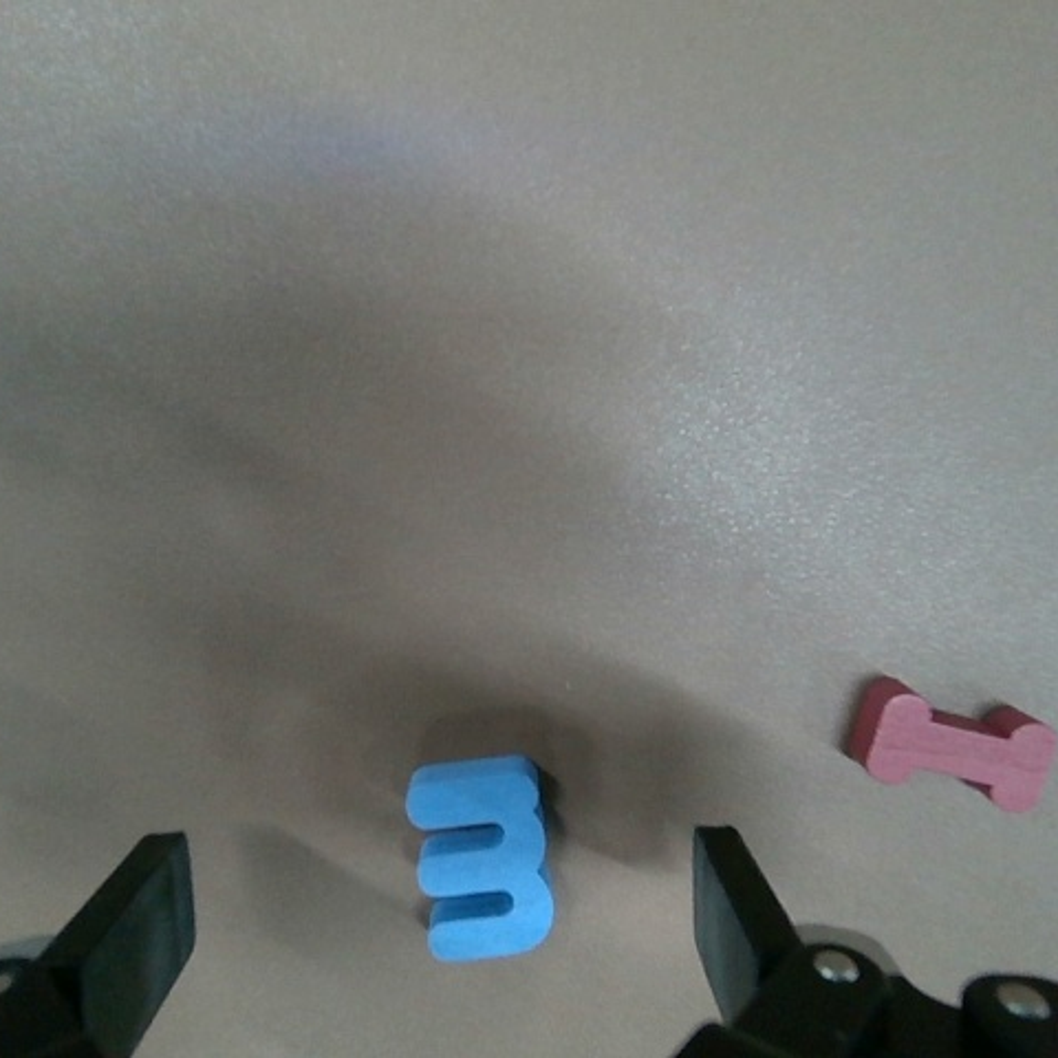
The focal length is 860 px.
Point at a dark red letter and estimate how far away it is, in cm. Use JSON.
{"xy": [951, 743], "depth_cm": 14.7}
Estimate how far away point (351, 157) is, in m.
0.14
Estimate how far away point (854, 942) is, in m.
0.16
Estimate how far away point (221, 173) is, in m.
0.14
